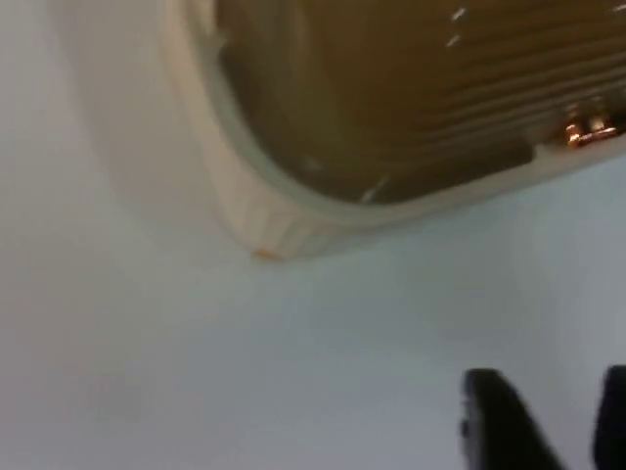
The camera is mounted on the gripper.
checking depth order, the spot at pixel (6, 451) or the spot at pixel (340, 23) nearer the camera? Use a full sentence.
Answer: Looking at the spot at pixel (6, 451) and the spot at pixel (340, 23), the camera sits closer to the spot at pixel (340, 23).
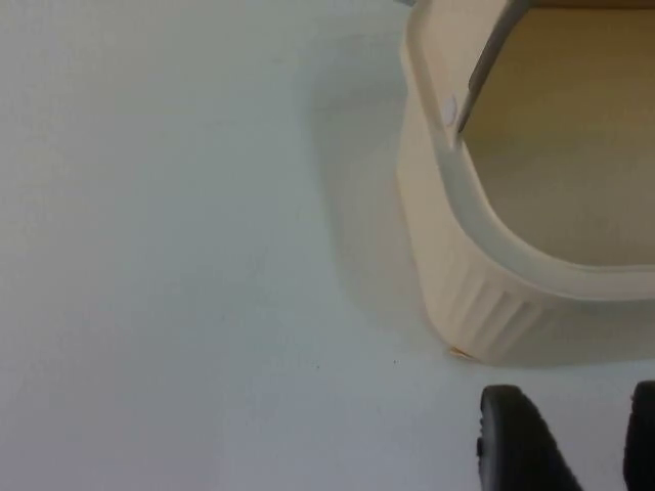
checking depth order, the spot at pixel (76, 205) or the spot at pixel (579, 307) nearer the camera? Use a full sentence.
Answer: Looking at the spot at pixel (76, 205) and the spot at pixel (579, 307), the camera sits closer to the spot at pixel (579, 307).
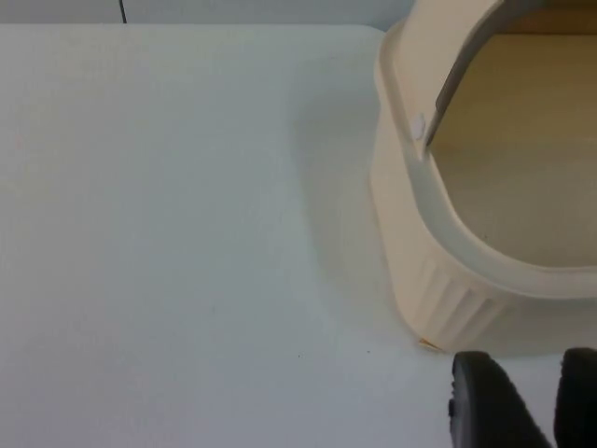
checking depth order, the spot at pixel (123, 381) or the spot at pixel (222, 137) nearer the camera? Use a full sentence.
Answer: Looking at the spot at pixel (123, 381) and the spot at pixel (222, 137), the camera sits closer to the spot at pixel (123, 381).
